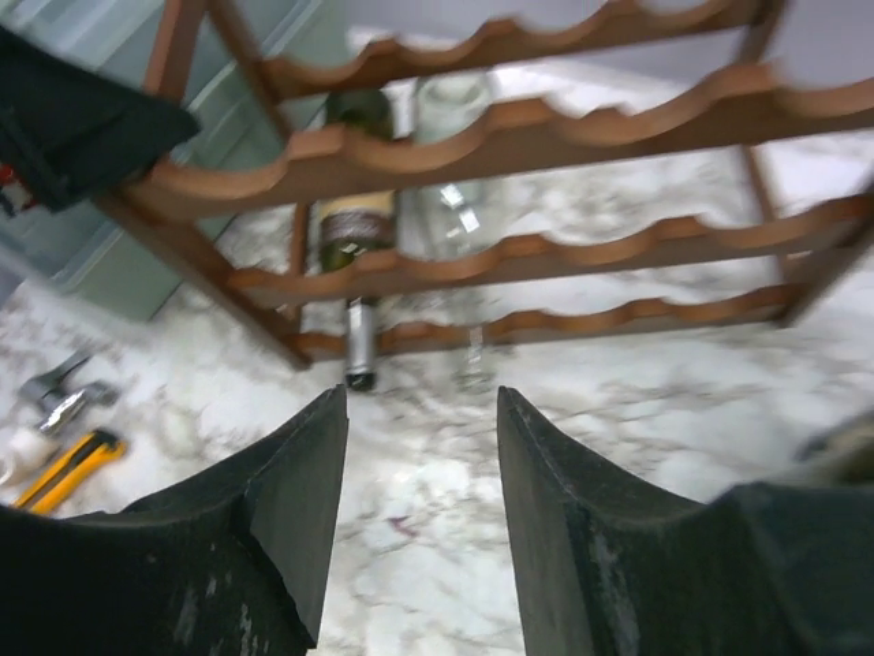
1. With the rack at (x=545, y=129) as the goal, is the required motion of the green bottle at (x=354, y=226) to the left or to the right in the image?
right
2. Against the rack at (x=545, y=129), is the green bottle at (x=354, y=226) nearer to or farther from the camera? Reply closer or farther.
farther
